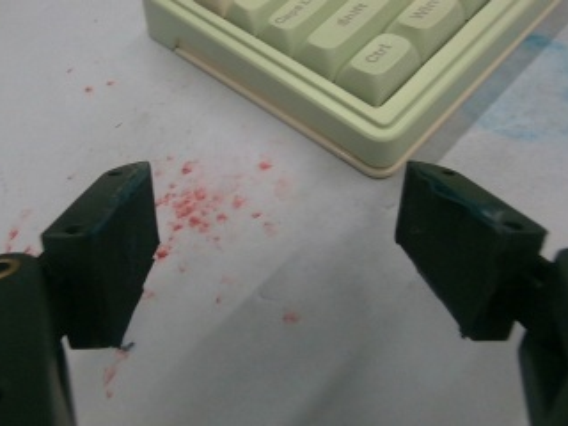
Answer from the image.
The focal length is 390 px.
Question: What's the spatial distance between the spot at pixel 224,350 and the spot at pixel 339,276?
[A] 8.7 centimeters
[B] 3.0 centimeters
[C] 6.1 centimeters
[D] 4.3 centimeters
Answer: [D] 4.3 centimeters

Question: How far does the spot at pixel 231,286 lie from the point of view of this shot?
[A] 12.7 centimeters
[B] 6.3 centimeters
Answer: [A] 12.7 centimeters

Question: Not the pixel distance, the real one: how far is the spot at pixel 54,103 from the spot at pixel 320,199?
[A] 14.8 centimeters
[B] 79.2 centimeters
[C] 45.3 centimeters
[D] 25.9 centimeters
Answer: [A] 14.8 centimeters

Question: How much distance separates the camera from the spot at pixel 54,103?
[A] 28.7 centimeters
[B] 18.8 centimeters
Answer: [B] 18.8 centimeters

Question: I'd like the distance from the camera to the spot at pixel 453,66.
[A] 5.1 centimeters
[B] 12.7 centimeters
[C] 20.0 centimeters
[D] 8.1 centimeters
Answer: [B] 12.7 centimeters

Question: Which is further off, the spot at pixel 320,199 or the spot at pixel 544,276?
[A] the spot at pixel 544,276
[B] the spot at pixel 320,199
Answer: [B] the spot at pixel 320,199

Question: Using depth, how far is the spot at pixel 453,66 from the spot at pixel 544,276?
[A] 7.8 centimeters
[B] 3.6 centimeters
[C] 1.6 centimeters
Answer: [A] 7.8 centimeters

Question: How far into the scene is the spot at pixel 339,276, counting from the camera?
[A] 12.3 centimeters
[B] 6.8 centimeters
[C] 3.8 centimeters
Answer: [A] 12.3 centimeters

